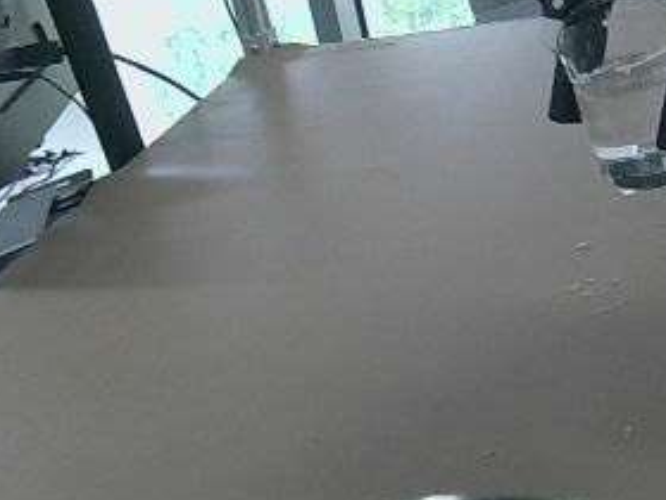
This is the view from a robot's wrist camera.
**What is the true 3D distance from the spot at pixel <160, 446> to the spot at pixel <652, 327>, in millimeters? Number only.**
277

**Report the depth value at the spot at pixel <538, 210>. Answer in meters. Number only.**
0.772

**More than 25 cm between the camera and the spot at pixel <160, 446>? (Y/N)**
Y

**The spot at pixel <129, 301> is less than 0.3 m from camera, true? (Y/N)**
N

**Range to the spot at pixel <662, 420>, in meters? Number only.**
0.519

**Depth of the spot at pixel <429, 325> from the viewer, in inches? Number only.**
25.9

